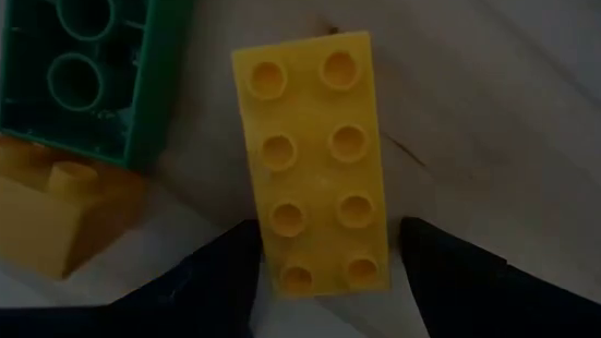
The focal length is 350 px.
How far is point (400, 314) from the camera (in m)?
0.110
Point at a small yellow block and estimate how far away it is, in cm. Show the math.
Location: (303, 80)
Edges: (300, 41), (326, 293)
Size in pixels = √((326 − 300)² + (293 − 41)²) = 253 px
True size ≈ 6.2 cm
Depth = focal length × true size ÷ size in pixels = 350 × 6.2 ÷ 253 = 8.6 cm
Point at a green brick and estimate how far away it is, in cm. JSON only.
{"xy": [97, 25], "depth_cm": 7.6}
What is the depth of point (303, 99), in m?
0.080
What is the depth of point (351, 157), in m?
0.082
